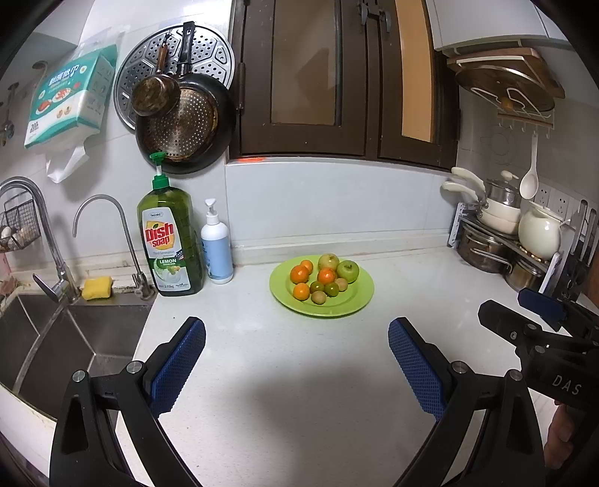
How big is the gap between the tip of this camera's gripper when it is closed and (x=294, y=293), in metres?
0.310

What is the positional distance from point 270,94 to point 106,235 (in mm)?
562

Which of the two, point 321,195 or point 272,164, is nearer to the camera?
point 272,164

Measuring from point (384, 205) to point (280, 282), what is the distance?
1.177 ft

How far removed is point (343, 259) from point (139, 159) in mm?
571

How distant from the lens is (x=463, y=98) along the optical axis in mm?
513

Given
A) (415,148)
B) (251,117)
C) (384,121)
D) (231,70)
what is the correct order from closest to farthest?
1. (231,70)
2. (251,117)
3. (384,121)
4. (415,148)

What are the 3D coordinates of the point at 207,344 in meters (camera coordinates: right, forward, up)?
(-0.147, 0.340, -0.150)

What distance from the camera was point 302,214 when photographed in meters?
0.561

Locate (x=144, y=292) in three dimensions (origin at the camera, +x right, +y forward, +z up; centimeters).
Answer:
(-35.3, 44.5, -8.8)

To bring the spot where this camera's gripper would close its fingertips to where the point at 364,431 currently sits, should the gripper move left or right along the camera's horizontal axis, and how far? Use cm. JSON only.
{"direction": "right", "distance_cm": 8.5}

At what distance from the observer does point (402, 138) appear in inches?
22.77

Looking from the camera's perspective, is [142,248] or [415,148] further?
[415,148]

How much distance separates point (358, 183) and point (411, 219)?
0.750ft

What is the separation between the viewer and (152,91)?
270 mm

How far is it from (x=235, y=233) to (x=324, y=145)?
0.324 metres

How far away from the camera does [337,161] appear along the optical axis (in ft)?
1.744

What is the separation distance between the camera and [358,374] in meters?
0.298

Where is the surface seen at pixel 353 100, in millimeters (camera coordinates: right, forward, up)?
(152, 507, 413)

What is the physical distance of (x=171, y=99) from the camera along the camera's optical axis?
316 mm

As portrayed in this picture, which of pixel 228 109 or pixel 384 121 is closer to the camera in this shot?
pixel 228 109

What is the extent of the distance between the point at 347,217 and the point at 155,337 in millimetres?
523

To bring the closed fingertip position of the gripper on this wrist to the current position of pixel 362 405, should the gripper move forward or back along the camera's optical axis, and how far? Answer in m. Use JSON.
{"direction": "forward", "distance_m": 0.120}

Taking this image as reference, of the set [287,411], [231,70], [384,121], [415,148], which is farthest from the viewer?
[415,148]

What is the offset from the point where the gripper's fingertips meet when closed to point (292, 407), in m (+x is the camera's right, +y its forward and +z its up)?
(-0.005, 0.121, -0.164)

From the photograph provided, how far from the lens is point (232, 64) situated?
352 millimetres

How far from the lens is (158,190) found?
364 millimetres
